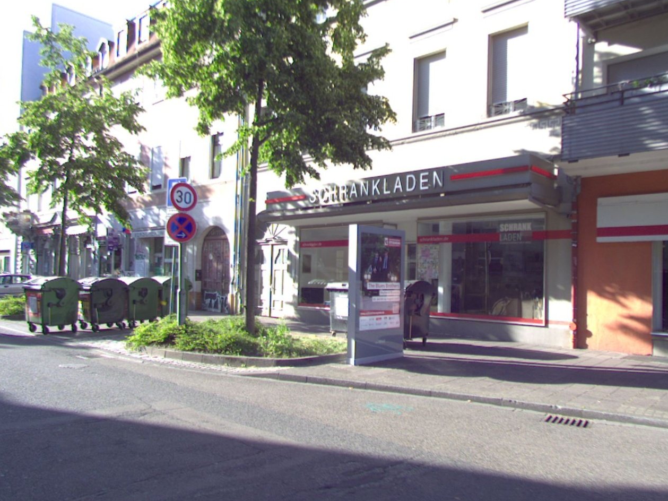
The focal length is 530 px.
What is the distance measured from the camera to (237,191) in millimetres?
20471

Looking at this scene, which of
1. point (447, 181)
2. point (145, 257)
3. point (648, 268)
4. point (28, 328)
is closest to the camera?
point (648, 268)

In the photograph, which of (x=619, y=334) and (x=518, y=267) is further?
(x=518, y=267)

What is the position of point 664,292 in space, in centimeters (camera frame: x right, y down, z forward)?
(678, 83, 1057)

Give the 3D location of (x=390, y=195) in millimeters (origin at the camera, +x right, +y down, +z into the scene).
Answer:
(1460, -1367, 13470)

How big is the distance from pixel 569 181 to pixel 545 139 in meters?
1.30

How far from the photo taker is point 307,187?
15750 mm

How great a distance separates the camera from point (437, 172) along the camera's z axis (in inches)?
493

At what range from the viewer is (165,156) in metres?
24.6

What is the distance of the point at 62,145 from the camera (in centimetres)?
1837

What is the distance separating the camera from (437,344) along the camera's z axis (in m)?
12.1

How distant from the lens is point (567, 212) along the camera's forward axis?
11668 mm

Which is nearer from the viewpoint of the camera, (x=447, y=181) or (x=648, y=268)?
(x=648, y=268)

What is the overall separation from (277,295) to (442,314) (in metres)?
7.06

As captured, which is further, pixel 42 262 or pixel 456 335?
pixel 42 262

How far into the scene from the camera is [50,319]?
45.8 feet

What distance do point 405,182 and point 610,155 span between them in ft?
15.8

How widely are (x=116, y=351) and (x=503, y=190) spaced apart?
876 centimetres

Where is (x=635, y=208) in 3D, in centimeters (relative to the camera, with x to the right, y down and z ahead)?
(616, -82, 1056)

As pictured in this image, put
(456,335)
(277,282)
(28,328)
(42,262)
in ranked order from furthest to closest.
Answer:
(42,262) → (277,282) → (28,328) → (456,335)

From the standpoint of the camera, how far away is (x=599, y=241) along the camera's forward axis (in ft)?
36.2

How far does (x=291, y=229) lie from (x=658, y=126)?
11.7m

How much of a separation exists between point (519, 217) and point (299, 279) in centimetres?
781
